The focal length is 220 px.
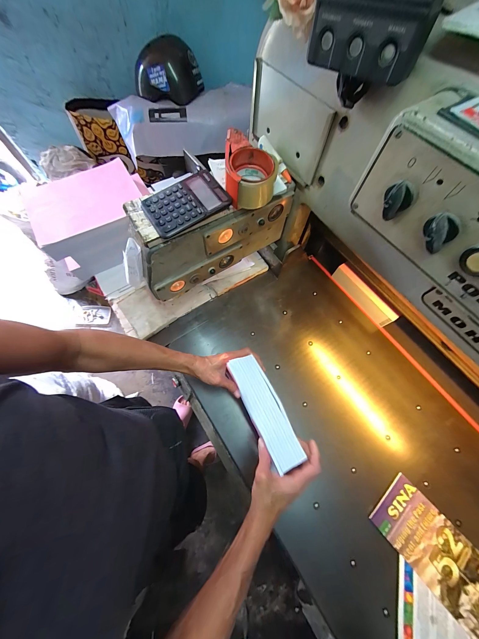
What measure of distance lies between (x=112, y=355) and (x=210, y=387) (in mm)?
264

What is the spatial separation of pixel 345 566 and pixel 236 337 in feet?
1.776

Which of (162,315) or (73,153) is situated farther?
(73,153)

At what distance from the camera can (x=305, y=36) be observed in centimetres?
31.0

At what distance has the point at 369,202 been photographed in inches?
11.78

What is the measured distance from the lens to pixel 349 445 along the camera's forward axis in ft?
1.765

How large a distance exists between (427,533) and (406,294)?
0.516 m

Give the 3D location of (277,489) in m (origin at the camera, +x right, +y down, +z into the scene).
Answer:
(0.063, 0.279, 0.362)

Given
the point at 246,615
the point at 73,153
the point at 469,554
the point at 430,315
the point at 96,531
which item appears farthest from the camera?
the point at 246,615

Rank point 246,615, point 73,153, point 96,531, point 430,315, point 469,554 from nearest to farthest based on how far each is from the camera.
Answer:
1. point 96,531
2. point 430,315
3. point 469,554
4. point 73,153
5. point 246,615

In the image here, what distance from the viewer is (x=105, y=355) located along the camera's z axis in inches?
15.87

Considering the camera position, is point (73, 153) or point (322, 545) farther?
point (73, 153)

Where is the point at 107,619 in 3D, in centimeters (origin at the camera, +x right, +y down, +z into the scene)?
(-10.3, 23.3, 17.2)

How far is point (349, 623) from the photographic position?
0.415 metres

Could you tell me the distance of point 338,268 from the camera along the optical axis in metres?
0.681

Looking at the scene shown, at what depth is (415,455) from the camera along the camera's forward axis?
53.2 centimetres

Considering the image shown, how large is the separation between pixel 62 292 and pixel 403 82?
210.3 cm

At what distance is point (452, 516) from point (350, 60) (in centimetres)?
84.2

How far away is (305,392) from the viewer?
0.578m

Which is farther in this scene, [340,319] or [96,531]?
[340,319]

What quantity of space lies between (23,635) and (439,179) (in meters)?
0.475

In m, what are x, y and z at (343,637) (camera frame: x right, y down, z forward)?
(0.192, 0.587, 0.408)

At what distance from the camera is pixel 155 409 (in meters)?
0.513
